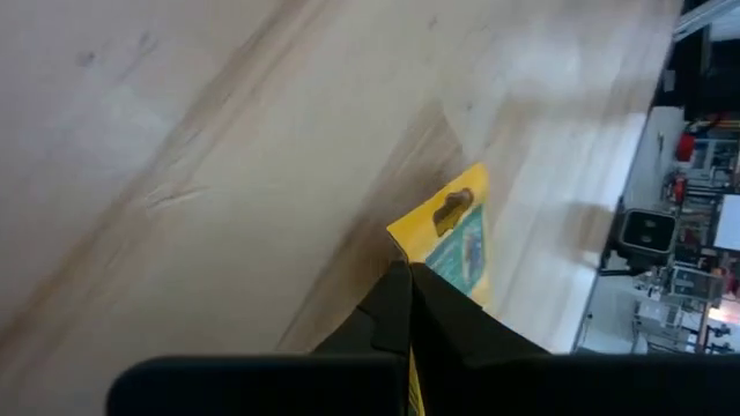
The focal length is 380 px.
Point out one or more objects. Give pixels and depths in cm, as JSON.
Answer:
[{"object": "crayon box", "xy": [456, 242], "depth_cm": 14.7}]

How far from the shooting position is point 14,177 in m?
0.060

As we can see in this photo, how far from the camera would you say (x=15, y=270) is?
6.2cm

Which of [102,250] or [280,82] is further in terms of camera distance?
[280,82]

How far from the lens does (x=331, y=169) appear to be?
0.108 metres

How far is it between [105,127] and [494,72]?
0.489ft

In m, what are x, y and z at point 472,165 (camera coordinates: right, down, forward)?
(0.044, -0.020, 0.165)

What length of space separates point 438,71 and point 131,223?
0.109 m

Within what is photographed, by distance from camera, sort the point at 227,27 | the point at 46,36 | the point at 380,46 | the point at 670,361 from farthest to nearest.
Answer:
the point at 380,46 → the point at 227,27 → the point at 46,36 → the point at 670,361

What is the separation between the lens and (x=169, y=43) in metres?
0.073

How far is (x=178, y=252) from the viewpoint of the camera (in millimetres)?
81

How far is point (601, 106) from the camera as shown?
0.980 ft

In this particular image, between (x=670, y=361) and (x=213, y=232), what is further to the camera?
(x=213, y=232)

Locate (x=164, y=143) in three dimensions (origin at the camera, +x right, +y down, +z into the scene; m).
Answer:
(-0.042, -0.014, 0.075)

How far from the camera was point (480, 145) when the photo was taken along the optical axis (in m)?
0.167

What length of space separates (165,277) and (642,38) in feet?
1.491

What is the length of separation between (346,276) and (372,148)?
42 mm

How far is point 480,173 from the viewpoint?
15.8 cm
